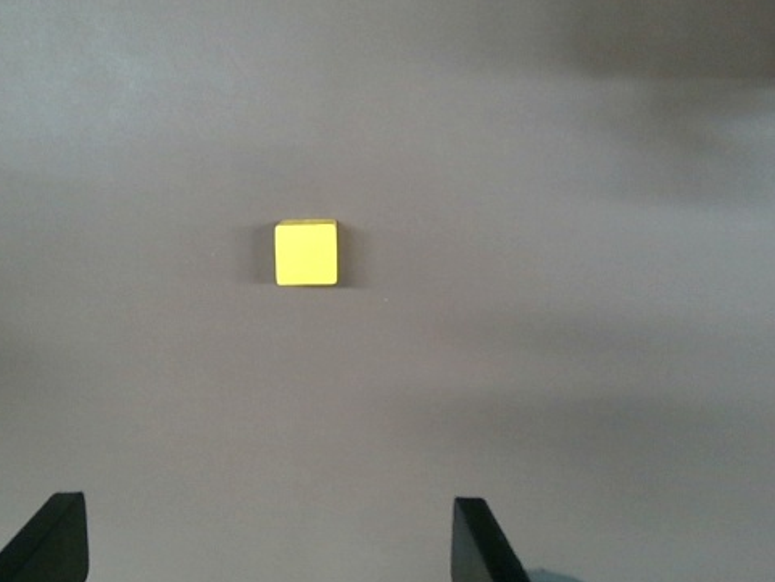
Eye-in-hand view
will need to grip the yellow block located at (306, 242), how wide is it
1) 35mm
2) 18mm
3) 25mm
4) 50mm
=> 4) 50mm
